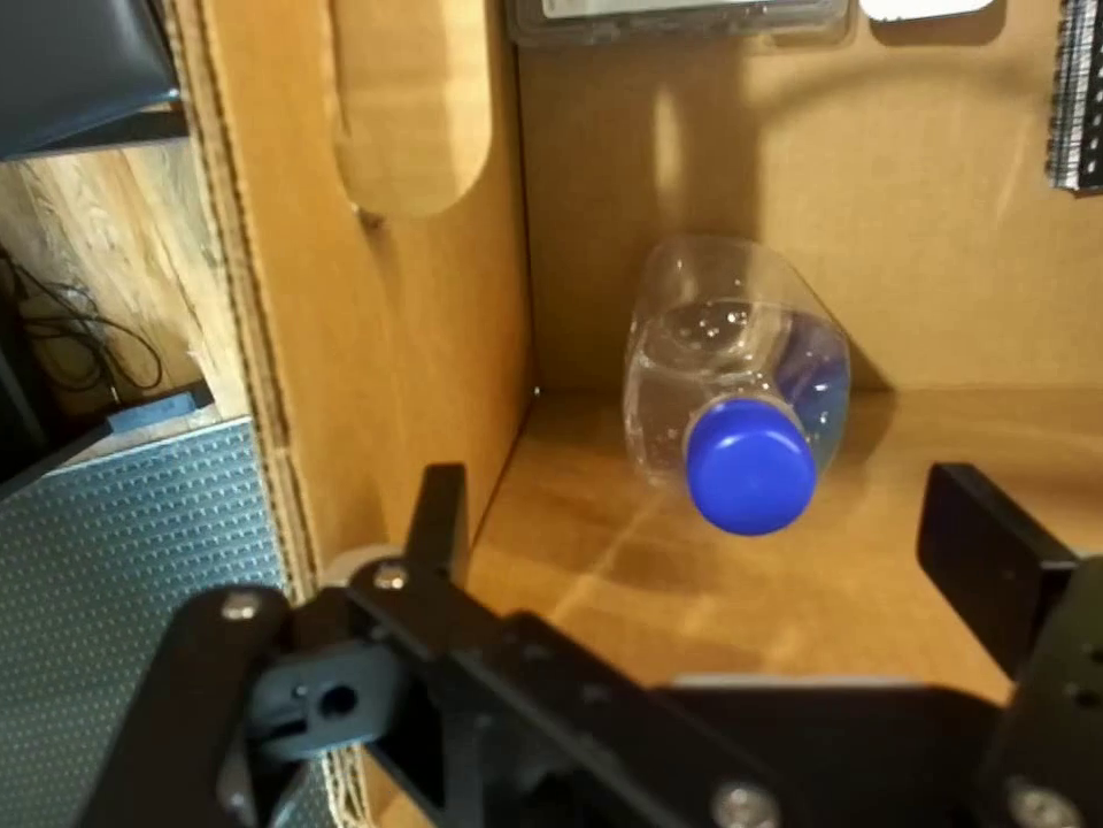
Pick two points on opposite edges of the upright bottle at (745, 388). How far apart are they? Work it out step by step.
Actual size ~ 7.1 cm
Edges: (625, 360), (846, 413)
Size in pixels = sqrt((846 - 625)**2 + (413 - 360)**2) = 227 px
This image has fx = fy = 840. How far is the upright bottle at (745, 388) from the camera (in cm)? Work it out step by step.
Distance from the camera = focal length * actual size / size in pixels = 840 * 7.1 / 227 = 26.3 cm
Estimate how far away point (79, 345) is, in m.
1.431
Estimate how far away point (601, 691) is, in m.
0.087
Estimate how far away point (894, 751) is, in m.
0.087
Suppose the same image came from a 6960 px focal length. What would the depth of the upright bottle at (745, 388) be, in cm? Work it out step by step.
Distance from the camera = focal length * actual size / size in pixels = 6960 * 7.1 / 227 = 217.7 cm
